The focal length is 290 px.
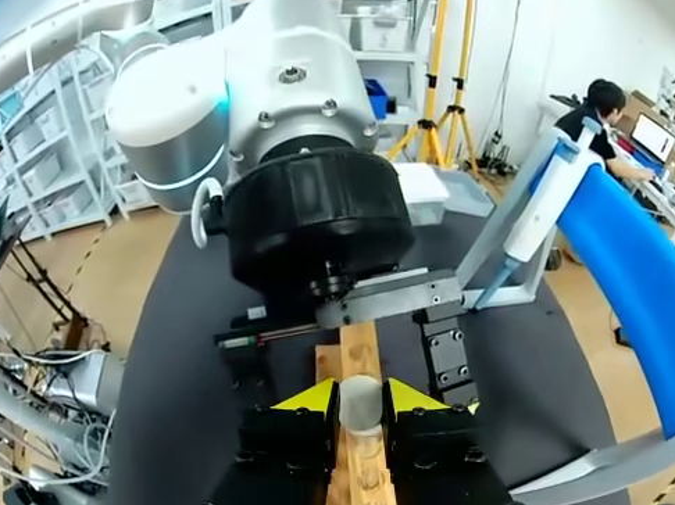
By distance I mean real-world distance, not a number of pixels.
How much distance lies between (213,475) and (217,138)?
0.350 meters

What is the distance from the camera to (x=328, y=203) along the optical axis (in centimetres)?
8.1

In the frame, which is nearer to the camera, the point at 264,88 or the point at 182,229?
the point at 264,88

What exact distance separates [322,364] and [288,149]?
25.8 centimetres

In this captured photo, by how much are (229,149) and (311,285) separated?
111 millimetres

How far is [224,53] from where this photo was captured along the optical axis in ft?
0.571

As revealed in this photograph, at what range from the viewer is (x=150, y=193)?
0.249m

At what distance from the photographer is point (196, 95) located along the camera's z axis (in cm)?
17.3

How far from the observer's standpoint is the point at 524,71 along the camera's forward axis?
5.722 feet

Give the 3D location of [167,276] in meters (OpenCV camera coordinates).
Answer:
(-0.307, 0.037, 0.463)

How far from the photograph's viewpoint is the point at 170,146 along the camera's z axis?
7.45 inches

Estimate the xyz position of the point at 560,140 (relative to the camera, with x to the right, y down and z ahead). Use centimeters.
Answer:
(17.0, -9.3, 16.8)

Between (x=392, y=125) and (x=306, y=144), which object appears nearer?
(x=306, y=144)

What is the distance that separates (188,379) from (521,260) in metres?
0.414

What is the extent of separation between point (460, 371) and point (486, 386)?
22.7 cm

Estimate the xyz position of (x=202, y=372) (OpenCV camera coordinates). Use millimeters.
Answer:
(-183, 154, 335)

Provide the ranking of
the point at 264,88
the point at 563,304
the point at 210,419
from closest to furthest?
the point at 264,88
the point at 210,419
the point at 563,304

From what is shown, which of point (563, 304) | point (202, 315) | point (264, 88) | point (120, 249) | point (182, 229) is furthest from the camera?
point (120, 249)

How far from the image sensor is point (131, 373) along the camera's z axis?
32.7 cm

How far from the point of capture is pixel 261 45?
0.158 meters

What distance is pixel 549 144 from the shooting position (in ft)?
0.695

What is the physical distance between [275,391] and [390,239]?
0.293 m

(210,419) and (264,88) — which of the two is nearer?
(264,88)
